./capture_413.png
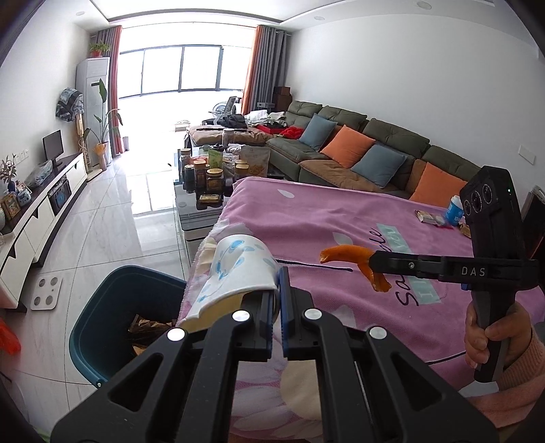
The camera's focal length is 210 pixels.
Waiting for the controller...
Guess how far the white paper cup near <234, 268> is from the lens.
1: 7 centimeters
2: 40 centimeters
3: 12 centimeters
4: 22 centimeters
3
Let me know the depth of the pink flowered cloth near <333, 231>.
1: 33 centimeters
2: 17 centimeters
1
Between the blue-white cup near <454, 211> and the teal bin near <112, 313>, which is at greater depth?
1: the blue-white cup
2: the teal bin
1
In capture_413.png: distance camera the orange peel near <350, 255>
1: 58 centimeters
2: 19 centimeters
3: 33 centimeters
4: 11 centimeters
2
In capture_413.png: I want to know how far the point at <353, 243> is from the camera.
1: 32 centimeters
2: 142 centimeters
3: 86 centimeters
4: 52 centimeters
1
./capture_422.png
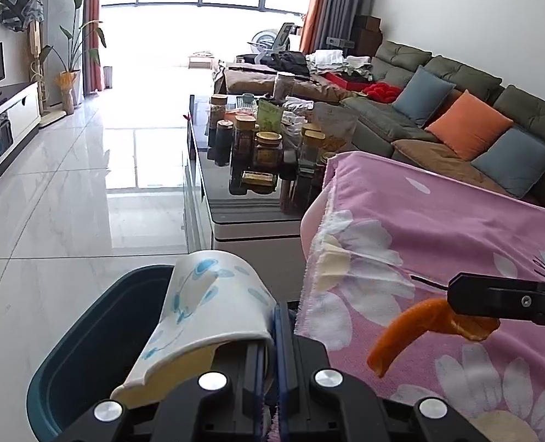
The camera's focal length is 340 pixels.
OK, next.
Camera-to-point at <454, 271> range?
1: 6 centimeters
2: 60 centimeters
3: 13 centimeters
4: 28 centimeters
4
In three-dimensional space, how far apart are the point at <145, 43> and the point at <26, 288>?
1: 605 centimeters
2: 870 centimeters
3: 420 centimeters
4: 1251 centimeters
3
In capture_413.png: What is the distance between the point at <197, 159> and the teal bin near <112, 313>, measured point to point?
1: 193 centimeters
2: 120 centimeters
2
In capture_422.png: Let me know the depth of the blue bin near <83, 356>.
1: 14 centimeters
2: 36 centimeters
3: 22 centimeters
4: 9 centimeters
3
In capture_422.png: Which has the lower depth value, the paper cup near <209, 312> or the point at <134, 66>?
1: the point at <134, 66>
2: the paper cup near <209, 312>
2
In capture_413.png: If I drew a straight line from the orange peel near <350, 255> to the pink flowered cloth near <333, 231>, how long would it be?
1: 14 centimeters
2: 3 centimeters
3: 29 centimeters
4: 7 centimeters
1
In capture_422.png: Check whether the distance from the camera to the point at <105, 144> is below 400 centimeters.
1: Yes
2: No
1
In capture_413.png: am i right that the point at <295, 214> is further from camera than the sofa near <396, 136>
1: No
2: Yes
1
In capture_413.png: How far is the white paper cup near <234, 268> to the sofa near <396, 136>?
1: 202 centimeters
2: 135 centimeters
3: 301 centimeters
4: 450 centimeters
1
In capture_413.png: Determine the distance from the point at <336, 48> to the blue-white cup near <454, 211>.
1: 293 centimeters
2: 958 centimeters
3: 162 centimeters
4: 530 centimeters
1
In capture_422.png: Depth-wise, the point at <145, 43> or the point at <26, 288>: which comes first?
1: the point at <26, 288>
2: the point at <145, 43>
1
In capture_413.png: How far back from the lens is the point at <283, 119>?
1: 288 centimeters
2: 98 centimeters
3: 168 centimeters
1
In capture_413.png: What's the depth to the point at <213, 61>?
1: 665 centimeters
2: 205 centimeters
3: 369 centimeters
3
